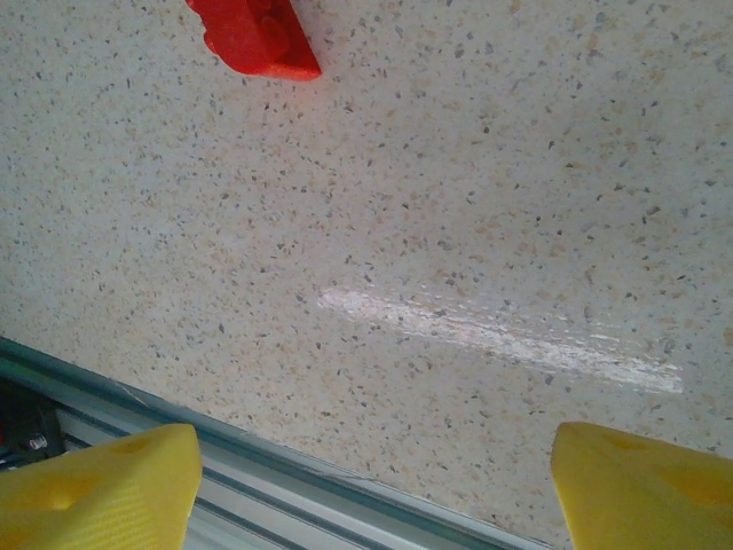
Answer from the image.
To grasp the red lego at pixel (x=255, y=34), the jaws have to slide left.
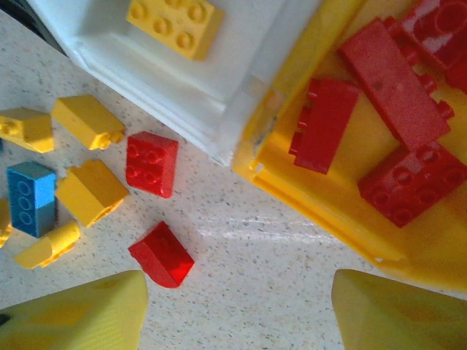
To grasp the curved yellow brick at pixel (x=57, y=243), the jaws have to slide left.
